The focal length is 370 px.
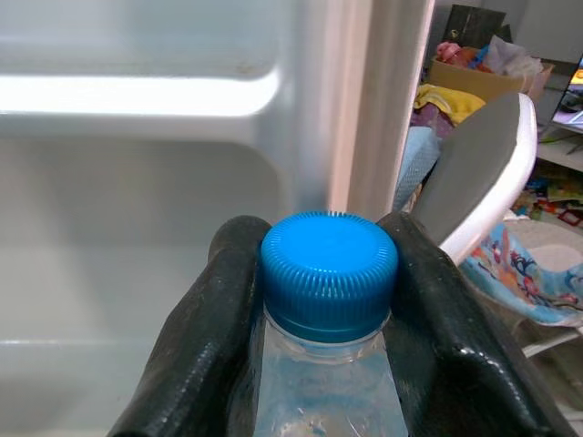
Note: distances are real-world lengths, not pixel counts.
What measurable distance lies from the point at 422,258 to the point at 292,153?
0.05 m

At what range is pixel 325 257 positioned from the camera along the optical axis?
77mm

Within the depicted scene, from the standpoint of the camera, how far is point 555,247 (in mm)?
1015

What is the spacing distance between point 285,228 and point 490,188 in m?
0.28

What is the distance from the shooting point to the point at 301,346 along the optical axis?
0.264ft

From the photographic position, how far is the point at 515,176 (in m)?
0.31

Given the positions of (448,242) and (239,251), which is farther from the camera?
(448,242)

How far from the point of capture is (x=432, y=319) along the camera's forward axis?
2.44 inches

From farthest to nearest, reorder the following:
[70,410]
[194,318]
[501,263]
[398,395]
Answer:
[501,263]
[70,410]
[398,395]
[194,318]

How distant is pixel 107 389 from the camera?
0.24 meters

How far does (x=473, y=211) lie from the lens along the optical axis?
305 millimetres

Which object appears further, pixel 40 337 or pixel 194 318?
pixel 40 337

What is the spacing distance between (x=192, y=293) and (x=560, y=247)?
122.3 centimetres

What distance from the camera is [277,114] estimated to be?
105 mm

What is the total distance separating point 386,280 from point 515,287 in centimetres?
101.0

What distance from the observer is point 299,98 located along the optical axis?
102mm

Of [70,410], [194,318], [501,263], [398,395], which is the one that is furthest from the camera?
[501,263]

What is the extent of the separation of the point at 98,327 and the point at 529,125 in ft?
1.39

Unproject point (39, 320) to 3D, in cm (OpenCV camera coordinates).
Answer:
(-17.1, 7.4, 25.4)

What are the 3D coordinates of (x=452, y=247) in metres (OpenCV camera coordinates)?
(0.129, 0.027, 0.295)

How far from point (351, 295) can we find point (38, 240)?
214 mm

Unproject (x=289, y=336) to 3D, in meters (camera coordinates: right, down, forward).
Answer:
(0.000, 0.027, 0.080)

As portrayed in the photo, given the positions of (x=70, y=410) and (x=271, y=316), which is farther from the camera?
(x=70, y=410)
